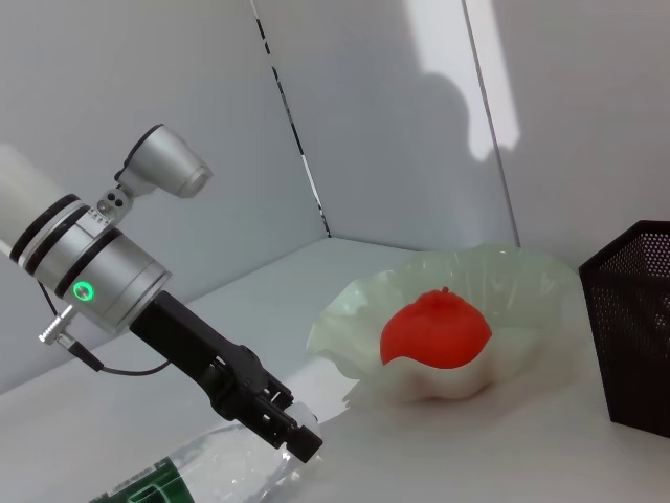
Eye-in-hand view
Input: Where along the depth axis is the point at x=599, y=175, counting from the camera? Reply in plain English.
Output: The distance between the lens and the point at x=599, y=175 is 538 millimeters.
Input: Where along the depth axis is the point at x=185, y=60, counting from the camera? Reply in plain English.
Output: The distance between the lens and the point at x=185, y=60 is 865 millimeters.
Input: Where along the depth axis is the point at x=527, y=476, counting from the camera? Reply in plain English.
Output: The distance between the lens and the point at x=527, y=476 is 385 millimeters.
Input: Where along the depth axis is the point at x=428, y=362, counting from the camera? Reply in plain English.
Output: The distance between the lens and the point at x=428, y=362 is 455 millimeters.
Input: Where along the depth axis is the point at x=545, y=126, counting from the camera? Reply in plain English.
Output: The distance between the lens and the point at x=545, y=126 is 563 millimeters.
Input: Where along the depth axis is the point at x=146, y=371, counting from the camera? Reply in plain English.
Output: The distance between the lens and the point at x=146, y=371 is 693 millimeters.
